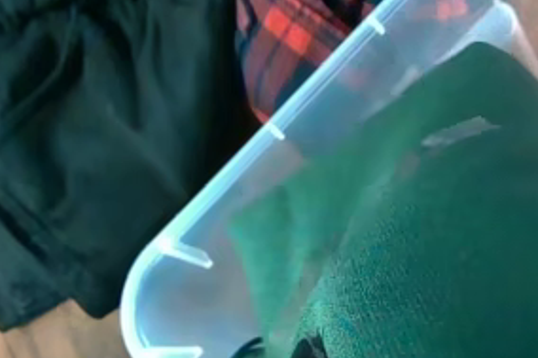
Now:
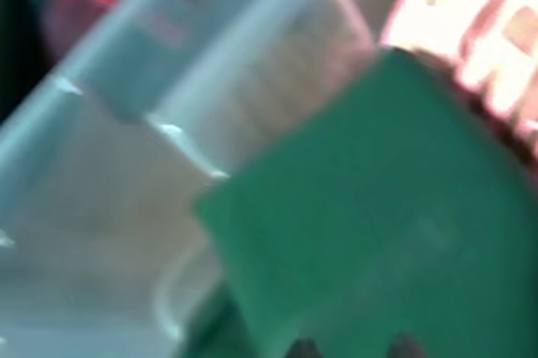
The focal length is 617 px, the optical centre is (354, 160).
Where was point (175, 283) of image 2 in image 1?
hidden
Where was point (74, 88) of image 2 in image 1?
[283, 132]
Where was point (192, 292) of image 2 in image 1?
hidden
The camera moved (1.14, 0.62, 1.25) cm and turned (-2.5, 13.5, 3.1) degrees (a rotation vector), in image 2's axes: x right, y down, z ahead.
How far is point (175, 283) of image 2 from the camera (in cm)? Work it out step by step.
Same point in image 1: hidden, so can't triangulate
Depth: about 28.8 cm
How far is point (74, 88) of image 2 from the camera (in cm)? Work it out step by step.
Same point in image 1: (283, 132)
Lens distortion: small
With the camera's turn undone = (283, 132) rotated by (2.5, -13.5, -3.1) degrees = (126, 111)
Disparity in x = 126 - 74 = 52 px
Pixels from centre = 126 - 354 = -228 px
Depth = (focal length * move right - pixels from centre * move ahead) / disparity = (617 * 1.14 - (-228) * 1.25) / 52 = (703.38 - (-285)) / 52 = 988.38 / 52 = 19.0 cm
